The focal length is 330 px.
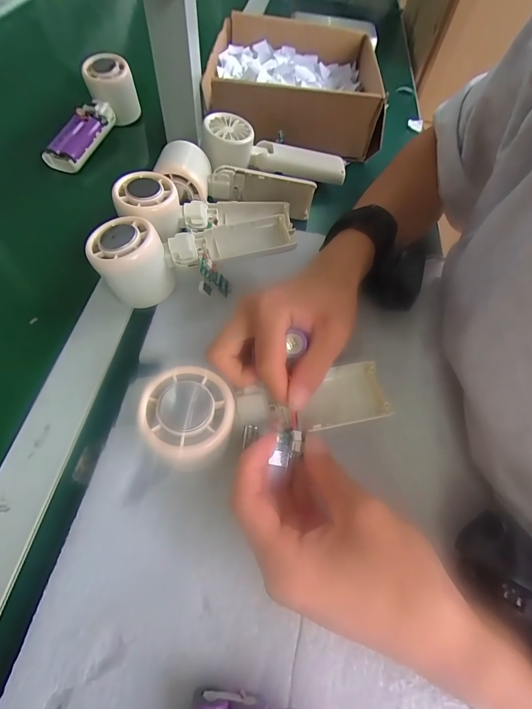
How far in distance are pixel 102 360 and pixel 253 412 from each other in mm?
135

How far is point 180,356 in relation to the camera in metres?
0.276

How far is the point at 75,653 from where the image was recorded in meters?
0.171

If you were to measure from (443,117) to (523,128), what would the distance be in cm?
9.9

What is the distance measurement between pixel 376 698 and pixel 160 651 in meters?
0.118

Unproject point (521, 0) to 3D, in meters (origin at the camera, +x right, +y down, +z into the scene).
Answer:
(0.413, -0.571, 0.547)

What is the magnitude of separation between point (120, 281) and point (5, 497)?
169mm

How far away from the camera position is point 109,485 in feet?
0.704

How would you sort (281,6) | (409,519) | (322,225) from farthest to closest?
(281,6) → (322,225) → (409,519)

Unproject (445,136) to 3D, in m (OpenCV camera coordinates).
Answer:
(0.156, -0.189, 0.292)

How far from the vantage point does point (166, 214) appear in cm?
29.9

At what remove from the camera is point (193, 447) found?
18.3cm

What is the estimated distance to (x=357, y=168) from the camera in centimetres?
44.3

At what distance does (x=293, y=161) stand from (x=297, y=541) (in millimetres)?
383

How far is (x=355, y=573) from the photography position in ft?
0.452

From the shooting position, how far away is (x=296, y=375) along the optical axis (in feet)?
0.692

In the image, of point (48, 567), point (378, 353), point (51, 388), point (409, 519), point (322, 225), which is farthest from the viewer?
point (322, 225)

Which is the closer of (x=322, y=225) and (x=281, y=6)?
(x=322, y=225)

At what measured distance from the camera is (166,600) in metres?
0.186

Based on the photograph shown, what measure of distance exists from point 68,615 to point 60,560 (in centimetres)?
2.8

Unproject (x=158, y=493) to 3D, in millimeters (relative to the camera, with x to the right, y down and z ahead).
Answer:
(-71, 92, 216)

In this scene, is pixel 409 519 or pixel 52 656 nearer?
pixel 52 656

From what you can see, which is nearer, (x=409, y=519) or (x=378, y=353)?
(x=409, y=519)
